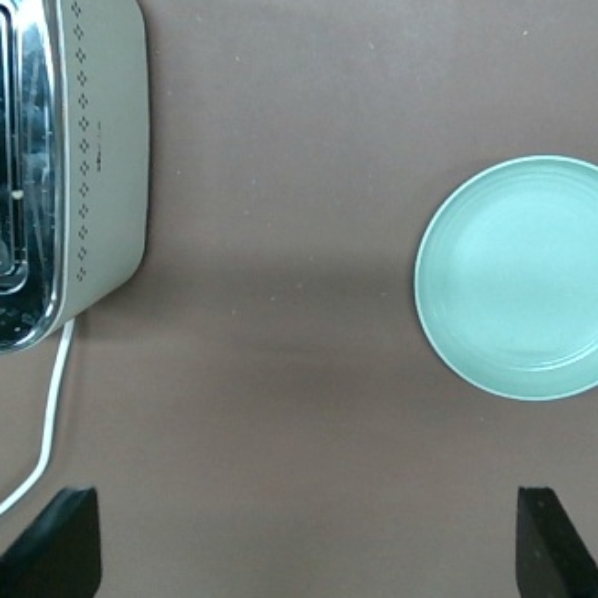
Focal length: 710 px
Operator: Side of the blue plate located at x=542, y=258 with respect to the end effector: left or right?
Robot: right
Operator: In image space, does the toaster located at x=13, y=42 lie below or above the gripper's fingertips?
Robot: above
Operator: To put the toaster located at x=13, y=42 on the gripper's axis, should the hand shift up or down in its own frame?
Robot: up
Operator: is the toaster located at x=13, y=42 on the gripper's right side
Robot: no
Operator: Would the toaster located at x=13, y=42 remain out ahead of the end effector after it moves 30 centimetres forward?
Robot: no
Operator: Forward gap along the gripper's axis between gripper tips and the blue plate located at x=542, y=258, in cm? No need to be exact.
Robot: 41
